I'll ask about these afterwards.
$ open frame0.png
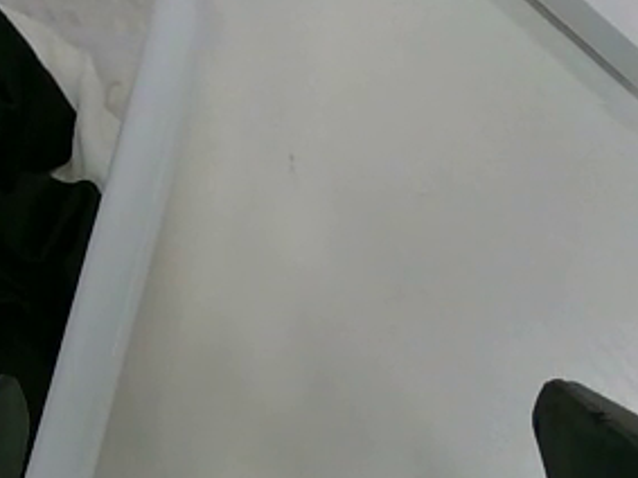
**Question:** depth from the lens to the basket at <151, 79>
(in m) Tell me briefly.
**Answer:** Depth: 0.236 m.

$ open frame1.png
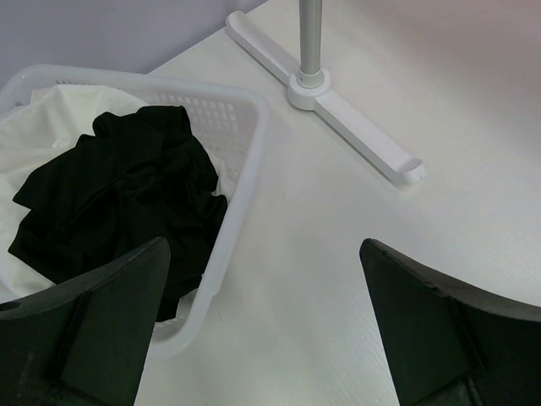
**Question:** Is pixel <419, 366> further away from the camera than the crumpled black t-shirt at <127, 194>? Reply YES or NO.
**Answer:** NO

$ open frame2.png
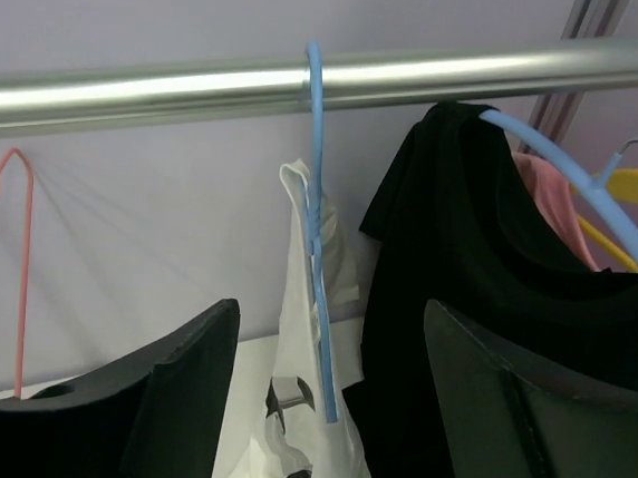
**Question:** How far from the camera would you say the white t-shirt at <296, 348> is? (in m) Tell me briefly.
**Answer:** I'd say 0.393 m.

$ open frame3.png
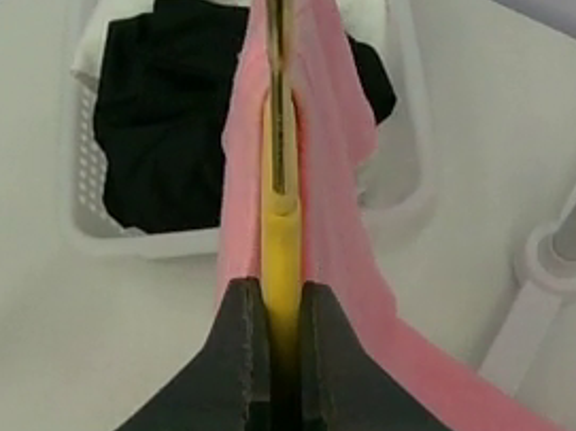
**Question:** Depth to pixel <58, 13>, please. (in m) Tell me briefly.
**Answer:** 0.796 m, roughly.

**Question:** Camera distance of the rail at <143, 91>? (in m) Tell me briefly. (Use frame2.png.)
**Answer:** Close to 0.144 m.

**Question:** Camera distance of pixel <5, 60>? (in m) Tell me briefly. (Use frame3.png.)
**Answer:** Roughly 0.776 m.

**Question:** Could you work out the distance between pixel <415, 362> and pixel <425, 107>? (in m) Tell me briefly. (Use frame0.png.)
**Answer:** 0.095 m or so.

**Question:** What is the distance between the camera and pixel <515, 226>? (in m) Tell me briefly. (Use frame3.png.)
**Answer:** The camera is 0.646 m from pixel <515, 226>.

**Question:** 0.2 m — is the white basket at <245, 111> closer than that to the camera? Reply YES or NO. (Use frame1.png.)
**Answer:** NO

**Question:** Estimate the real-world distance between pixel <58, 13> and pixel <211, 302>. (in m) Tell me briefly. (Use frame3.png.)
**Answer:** ~0.343 m

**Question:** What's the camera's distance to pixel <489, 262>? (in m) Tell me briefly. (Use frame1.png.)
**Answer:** Maybe 0.333 m.

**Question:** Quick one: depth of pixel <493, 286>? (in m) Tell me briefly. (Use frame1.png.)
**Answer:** Somewhere near 0.324 m.

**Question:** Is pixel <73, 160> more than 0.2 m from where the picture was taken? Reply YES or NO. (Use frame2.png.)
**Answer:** YES

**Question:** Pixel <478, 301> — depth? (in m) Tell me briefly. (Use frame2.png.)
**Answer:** Maybe 0.335 m.

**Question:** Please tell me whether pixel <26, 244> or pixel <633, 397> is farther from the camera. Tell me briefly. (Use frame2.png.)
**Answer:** Pixel <26, 244> is farther.

